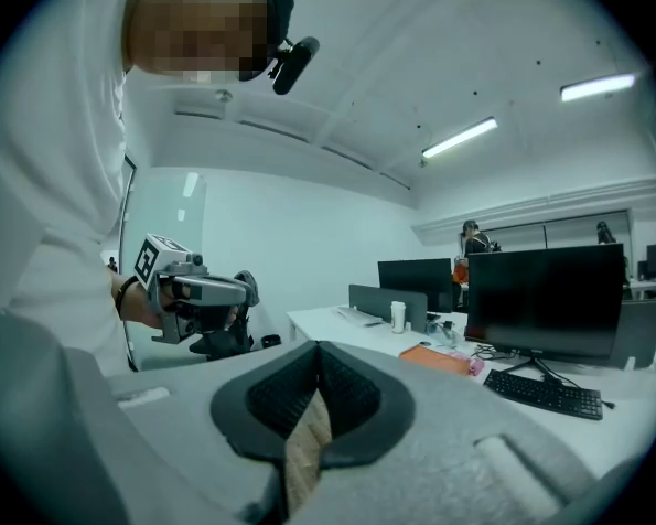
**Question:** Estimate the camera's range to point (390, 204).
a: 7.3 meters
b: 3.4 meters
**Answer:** b

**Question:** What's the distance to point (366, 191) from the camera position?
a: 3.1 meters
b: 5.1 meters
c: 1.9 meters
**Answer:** a

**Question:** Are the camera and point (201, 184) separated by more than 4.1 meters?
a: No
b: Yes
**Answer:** a

